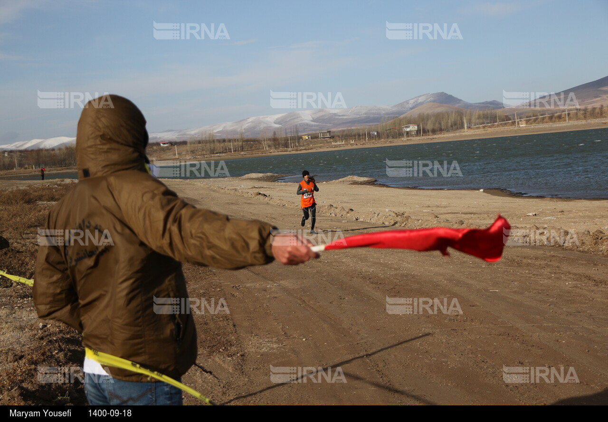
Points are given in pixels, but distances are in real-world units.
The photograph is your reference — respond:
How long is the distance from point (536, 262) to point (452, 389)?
723 cm

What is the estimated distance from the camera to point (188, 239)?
6.67ft

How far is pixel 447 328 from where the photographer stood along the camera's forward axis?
24.8ft

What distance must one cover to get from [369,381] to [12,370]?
4.31m

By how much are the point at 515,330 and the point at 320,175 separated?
57682mm

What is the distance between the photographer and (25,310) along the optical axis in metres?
8.38

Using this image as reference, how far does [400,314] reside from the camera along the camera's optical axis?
8258 millimetres

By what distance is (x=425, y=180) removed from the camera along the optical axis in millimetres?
46000

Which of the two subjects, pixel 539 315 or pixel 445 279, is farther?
pixel 445 279

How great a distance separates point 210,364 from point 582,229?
13.0 meters

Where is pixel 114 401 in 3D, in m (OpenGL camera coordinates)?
(-1.01, -1.01, -2.49)

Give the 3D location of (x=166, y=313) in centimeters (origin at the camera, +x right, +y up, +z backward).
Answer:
(-70, -52, -239)

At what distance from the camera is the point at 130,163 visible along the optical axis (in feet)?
7.77

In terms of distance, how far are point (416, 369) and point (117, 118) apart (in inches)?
204

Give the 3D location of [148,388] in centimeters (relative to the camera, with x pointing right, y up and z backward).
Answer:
(-81, -93, -245)

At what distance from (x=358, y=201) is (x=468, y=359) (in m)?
23.1

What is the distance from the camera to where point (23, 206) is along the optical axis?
22.7 meters

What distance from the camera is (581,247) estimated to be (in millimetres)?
12758

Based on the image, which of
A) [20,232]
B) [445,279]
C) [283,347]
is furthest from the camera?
[20,232]

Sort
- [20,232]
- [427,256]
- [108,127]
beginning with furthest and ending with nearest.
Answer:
[20,232] → [427,256] → [108,127]

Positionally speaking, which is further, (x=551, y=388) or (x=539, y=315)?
(x=539, y=315)

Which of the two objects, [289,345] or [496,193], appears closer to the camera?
[289,345]

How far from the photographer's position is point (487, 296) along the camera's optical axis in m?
9.12
